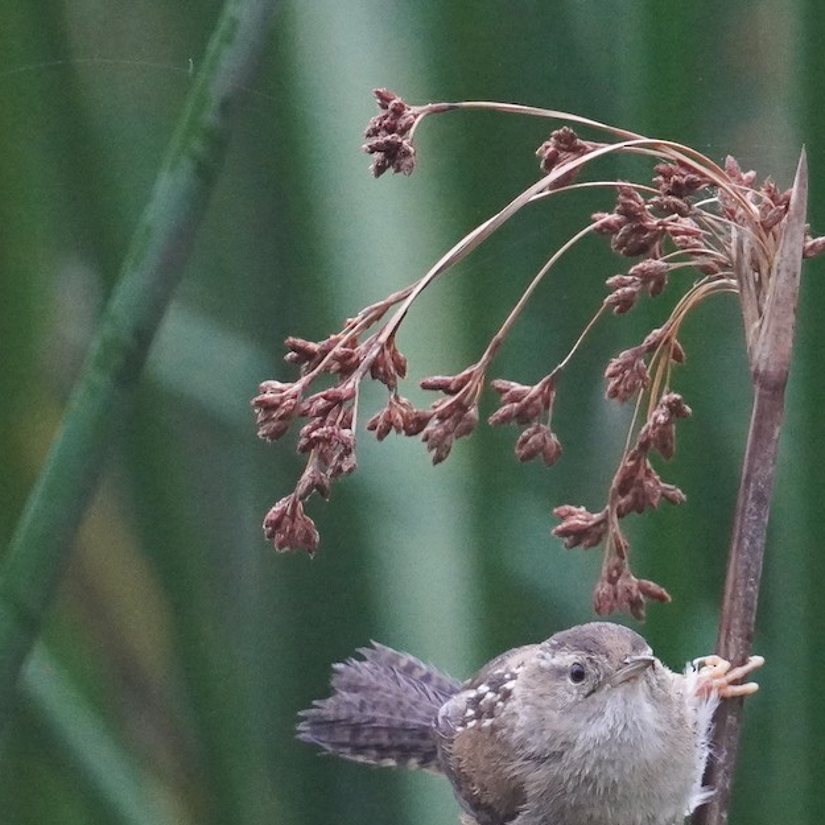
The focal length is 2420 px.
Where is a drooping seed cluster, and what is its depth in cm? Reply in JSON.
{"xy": [638, 375], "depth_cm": 42.2}
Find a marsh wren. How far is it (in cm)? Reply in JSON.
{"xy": [548, 763], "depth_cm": 49.6}
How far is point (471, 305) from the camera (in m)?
0.53
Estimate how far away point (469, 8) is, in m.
0.55
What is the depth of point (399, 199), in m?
0.55
